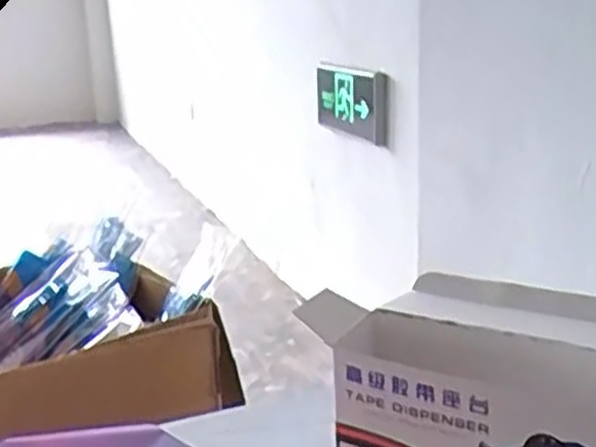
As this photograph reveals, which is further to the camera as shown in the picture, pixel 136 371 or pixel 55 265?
pixel 55 265

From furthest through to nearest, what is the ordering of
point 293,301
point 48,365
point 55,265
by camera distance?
point 293,301, point 55,265, point 48,365

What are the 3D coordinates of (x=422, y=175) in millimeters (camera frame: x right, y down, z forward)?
(215, -83, 1358)

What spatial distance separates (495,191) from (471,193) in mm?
60

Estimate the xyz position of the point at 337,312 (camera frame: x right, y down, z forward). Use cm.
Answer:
(3.2, 7.3, 64.8)

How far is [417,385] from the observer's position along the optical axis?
0.556 metres

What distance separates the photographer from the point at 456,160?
1265 millimetres

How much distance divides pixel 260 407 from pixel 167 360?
2.232 ft

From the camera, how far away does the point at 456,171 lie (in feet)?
4.180

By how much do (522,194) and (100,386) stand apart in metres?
0.645

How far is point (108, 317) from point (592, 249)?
0.739 m

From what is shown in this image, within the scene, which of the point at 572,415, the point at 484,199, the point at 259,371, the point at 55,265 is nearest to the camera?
the point at 572,415

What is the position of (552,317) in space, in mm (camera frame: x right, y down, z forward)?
(211, 78, 647)

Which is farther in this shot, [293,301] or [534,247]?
[293,301]

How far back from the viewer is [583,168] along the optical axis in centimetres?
94.2

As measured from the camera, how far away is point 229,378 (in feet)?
3.888

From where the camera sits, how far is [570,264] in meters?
1.080

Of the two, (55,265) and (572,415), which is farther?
(55,265)

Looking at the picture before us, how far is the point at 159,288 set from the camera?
4.283 feet

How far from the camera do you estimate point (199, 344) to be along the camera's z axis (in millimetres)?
1142

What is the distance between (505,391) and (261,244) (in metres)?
2.062

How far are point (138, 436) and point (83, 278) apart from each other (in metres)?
0.696

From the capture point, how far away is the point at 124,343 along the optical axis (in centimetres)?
107.9
